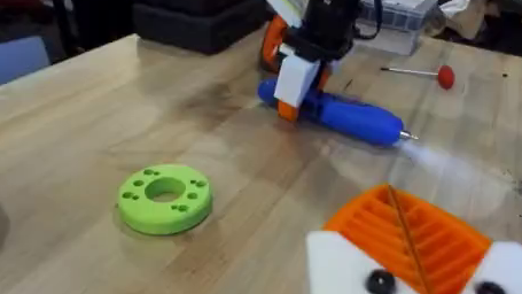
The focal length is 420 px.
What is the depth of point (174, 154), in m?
0.490
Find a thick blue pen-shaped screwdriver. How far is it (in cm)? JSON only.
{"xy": [361, 121], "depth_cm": 51.9}
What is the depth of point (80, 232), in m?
0.381
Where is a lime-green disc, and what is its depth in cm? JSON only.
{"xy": [155, 216], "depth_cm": 37.7}
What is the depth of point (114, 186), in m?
0.436
